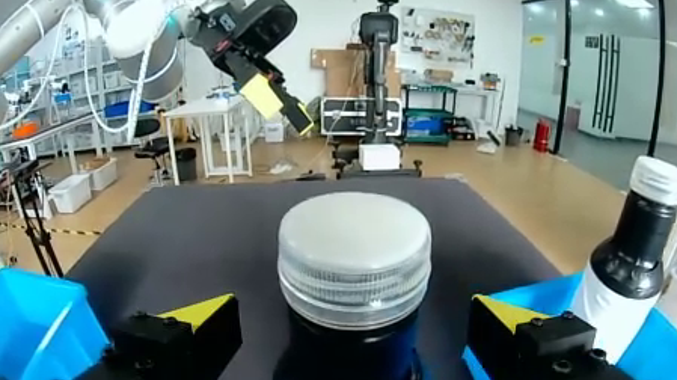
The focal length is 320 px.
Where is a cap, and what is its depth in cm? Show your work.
Location: (353, 251)
Edges: (279, 261), (430, 261)
Size in the image = 430 - 279 = 151 px
Actual size ≈ 3.6 cm
Distance = focal length · actual size / size in the image = 320 · 3.6 / 151 = 7.6 cm
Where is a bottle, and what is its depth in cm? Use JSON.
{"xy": [621, 285], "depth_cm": 14.1}
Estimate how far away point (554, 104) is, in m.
3.844
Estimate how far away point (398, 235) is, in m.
0.075
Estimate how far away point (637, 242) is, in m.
0.139
